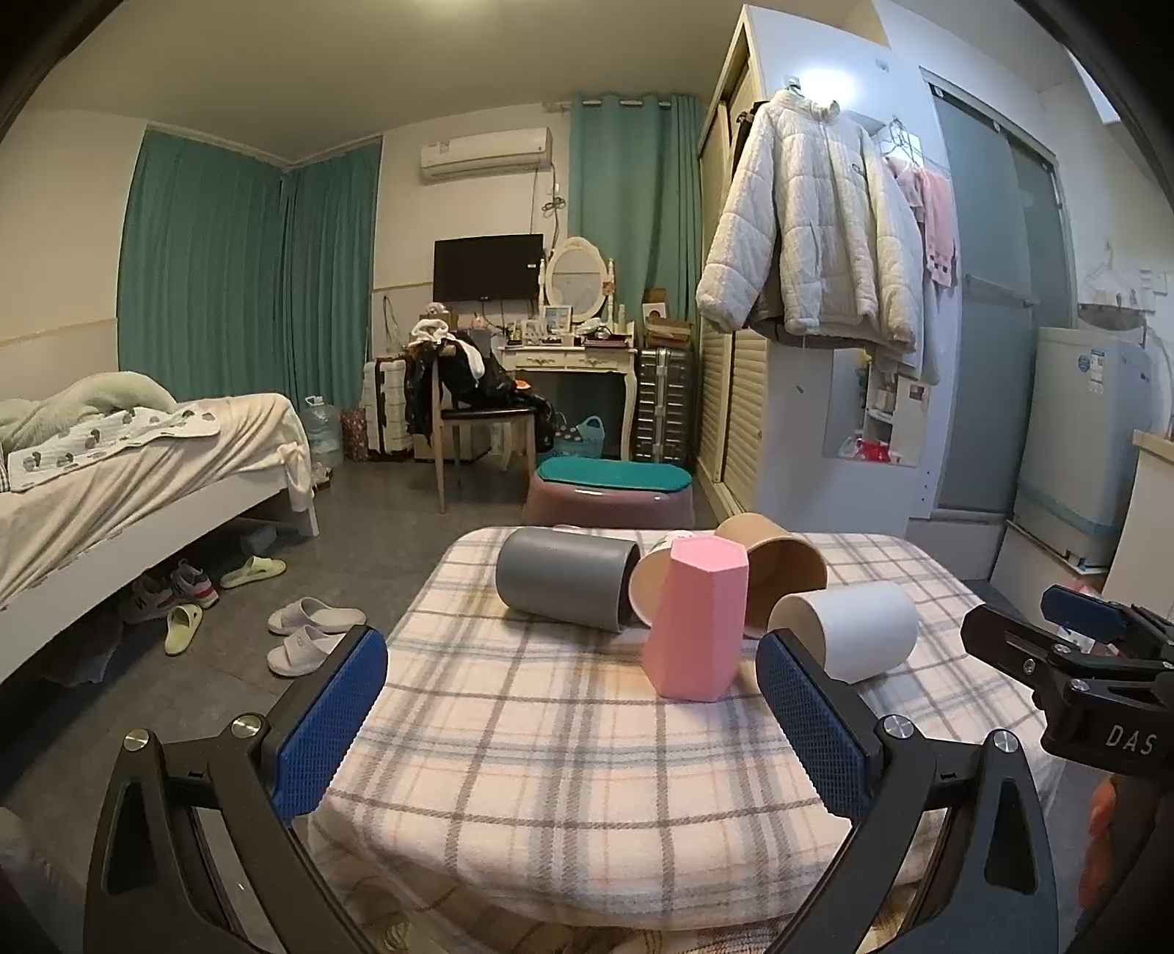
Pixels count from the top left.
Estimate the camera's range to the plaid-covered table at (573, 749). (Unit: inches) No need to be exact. Somewhere near 9 inches.
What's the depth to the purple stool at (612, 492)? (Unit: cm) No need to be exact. It's 83 centimetres away.
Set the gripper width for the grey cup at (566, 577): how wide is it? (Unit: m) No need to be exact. roughly 0.07 metres
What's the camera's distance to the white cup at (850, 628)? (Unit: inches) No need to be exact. Maybe 9 inches.
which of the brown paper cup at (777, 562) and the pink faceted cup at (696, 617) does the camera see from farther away That would be the brown paper cup.
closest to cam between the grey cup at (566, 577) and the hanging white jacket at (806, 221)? Closer: the grey cup
